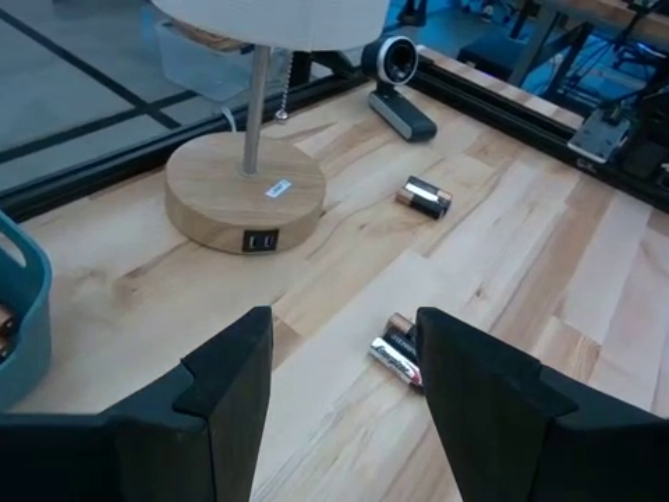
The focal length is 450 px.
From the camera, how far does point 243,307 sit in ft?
1.07

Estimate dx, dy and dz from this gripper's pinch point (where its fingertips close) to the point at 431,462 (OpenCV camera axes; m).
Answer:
(0.056, 0.108, 0.166)

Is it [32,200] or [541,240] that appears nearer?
[32,200]

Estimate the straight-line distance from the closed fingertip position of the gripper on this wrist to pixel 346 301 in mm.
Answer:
245

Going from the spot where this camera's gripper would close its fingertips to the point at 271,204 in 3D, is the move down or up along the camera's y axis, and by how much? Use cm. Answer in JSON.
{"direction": "up", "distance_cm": 5.8}

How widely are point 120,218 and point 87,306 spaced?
93mm

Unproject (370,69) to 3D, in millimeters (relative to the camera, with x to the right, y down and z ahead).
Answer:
(44, -234, 587)

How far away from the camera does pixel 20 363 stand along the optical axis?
0.21 metres

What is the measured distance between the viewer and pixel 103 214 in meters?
0.36

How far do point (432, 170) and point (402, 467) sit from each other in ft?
1.14

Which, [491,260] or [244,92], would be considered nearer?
[491,260]

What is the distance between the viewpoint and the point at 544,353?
0.36 meters

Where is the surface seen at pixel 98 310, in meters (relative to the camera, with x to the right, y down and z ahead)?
(-0.161, 0.040, 0.295)

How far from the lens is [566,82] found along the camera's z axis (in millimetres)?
2718

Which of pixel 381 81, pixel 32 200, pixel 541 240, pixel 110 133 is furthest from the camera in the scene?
pixel 110 133

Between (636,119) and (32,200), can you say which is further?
(636,119)

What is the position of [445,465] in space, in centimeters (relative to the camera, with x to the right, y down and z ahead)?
(6.7, 13.0, 27.8)

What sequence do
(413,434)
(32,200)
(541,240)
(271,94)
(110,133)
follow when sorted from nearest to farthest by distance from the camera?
(413,434) < (32,200) < (541,240) < (271,94) < (110,133)

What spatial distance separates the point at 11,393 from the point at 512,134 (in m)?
0.63

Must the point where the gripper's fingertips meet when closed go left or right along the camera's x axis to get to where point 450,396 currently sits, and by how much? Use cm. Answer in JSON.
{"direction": "right", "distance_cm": 2.0}

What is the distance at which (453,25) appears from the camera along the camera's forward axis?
10.716ft

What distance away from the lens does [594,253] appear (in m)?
0.48

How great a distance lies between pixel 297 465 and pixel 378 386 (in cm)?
7.7

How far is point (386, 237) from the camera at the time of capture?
423 millimetres

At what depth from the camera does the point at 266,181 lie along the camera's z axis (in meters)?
0.39

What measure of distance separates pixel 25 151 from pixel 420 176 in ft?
5.78

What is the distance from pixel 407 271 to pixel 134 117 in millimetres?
1983
